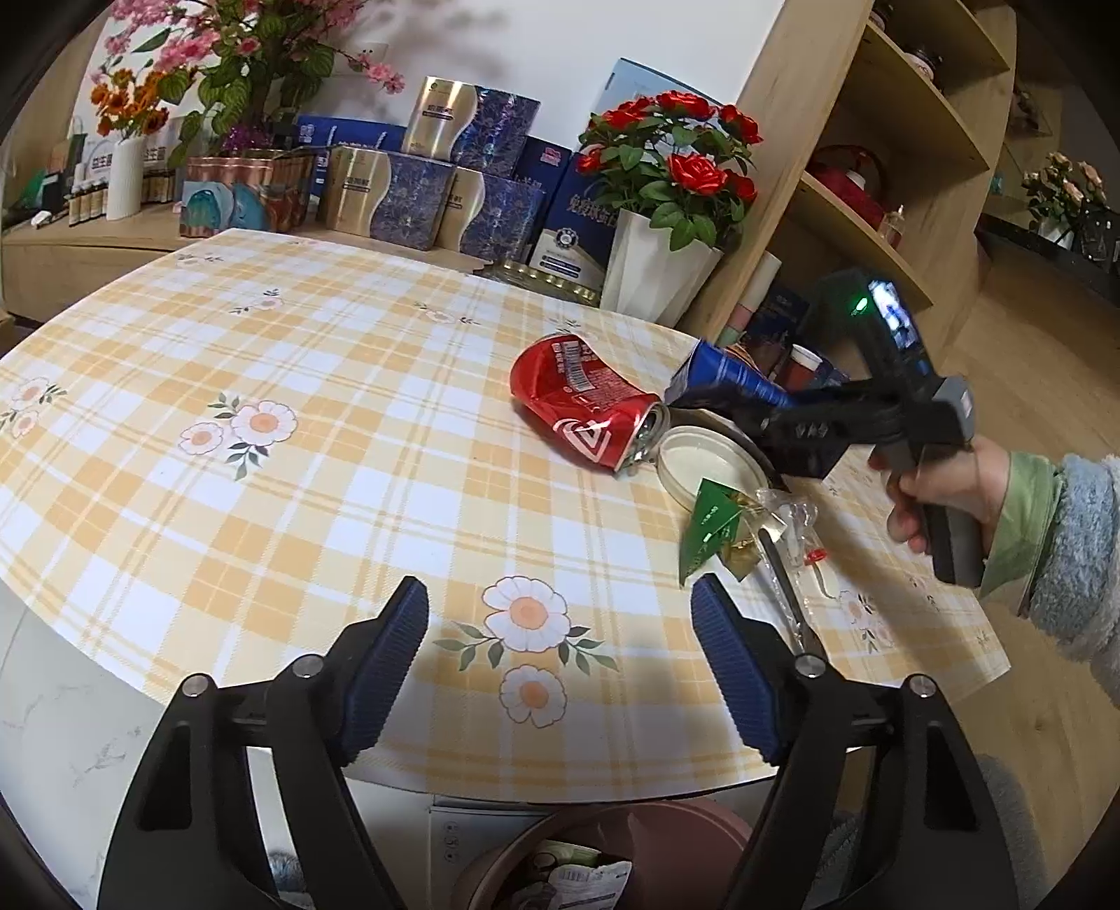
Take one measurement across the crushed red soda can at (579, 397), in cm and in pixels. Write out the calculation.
Physical size ≈ 10.6 cm
Edge pixels: (521, 352), (650, 451)
Apparent size = √((650 − 521)² + (451 − 352)²) = 163 px
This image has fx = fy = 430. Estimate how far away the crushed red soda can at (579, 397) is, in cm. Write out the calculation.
Distance = focal length × physical size / apparent size = 430 × 10.6 / 163 = 28.0 cm
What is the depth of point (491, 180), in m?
0.64
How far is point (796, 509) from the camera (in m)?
0.26
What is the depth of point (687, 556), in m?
0.22
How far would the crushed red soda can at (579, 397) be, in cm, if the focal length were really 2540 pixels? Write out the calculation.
Distance = focal length × physical size / apparent size = 2540 × 10.6 / 163 = 165.2 cm
